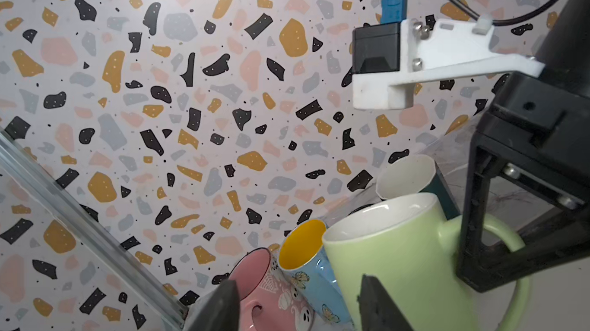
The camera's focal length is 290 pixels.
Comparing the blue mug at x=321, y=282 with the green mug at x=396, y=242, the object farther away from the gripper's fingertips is the blue mug.
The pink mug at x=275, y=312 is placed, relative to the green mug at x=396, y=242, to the left in this shot.
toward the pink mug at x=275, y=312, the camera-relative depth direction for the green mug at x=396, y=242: farther
